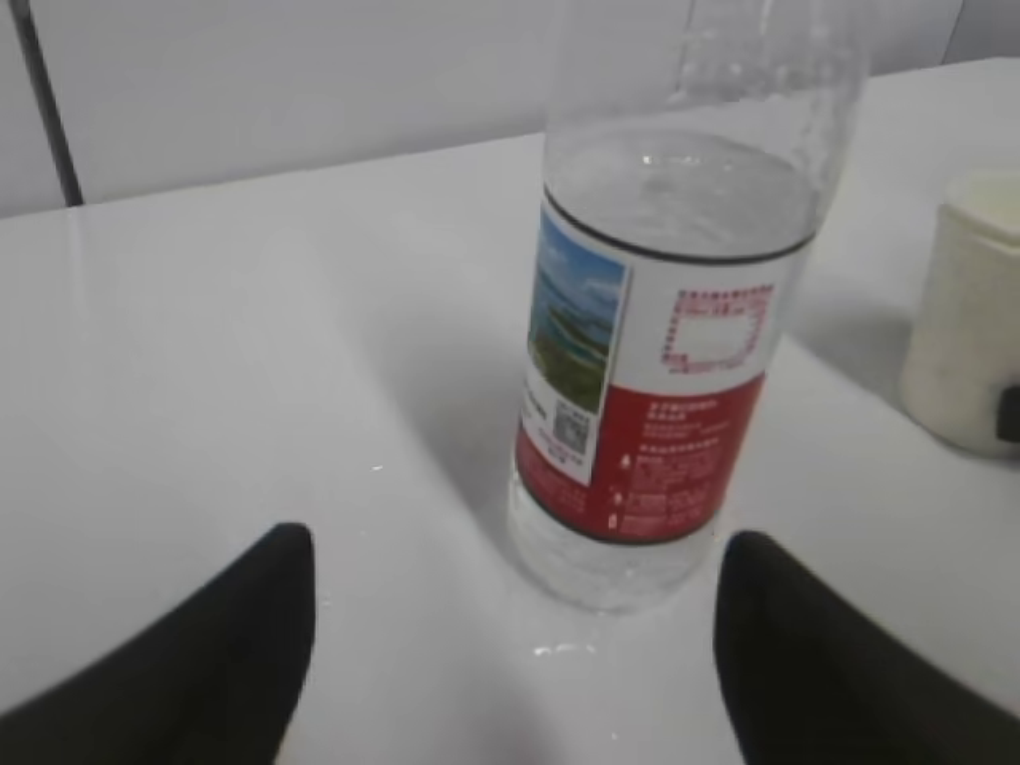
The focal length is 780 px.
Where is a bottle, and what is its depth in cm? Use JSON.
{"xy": [614, 466], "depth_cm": 18.5}
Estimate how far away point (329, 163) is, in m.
0.474
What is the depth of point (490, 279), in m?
0.368
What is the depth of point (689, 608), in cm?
22.4
